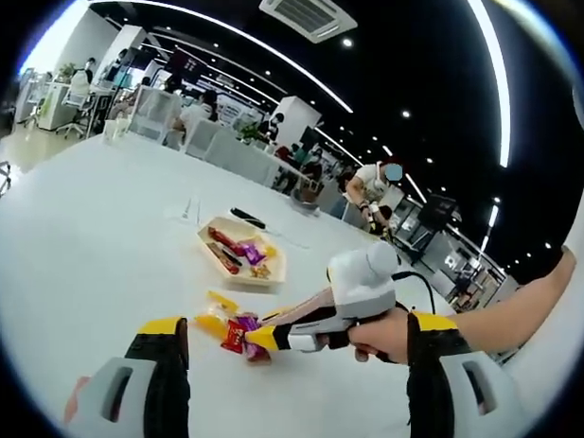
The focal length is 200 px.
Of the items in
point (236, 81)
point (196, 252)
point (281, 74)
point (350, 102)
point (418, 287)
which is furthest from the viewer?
point (236, 81)

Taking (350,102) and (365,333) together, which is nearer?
(365,333)

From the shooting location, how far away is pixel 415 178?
5.065 meters

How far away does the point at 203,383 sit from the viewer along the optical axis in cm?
15.4

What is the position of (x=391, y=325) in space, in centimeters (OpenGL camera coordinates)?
(10.1, -10.8, -16.5)

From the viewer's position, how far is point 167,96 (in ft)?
4.502

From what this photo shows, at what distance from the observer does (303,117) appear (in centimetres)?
517.0

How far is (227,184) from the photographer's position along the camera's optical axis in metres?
0.811

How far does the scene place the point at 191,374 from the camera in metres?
0.157

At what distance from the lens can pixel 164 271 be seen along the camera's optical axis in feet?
0.882

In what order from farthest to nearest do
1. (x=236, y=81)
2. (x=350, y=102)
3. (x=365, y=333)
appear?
(x=236, y=81) > (x=350, y=102) > (x=365, y=333)

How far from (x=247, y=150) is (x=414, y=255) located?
1.946 metres

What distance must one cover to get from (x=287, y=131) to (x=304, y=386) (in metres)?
5.595

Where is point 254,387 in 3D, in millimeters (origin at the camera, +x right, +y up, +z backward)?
(-49, -211, -183)

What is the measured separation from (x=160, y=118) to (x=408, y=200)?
5874 mm

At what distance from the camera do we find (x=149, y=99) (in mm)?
1289

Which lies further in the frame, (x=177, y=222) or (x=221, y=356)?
(x=177, y=222)

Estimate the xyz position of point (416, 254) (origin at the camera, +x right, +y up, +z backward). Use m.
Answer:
(1.364, -0.374, -1.863)

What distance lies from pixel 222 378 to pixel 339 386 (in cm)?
19.0

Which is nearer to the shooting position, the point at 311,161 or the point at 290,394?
the point at 290,394

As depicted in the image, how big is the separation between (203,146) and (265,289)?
1750 millimetres

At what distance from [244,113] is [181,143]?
4.305 metres

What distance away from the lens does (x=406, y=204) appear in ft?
16.628
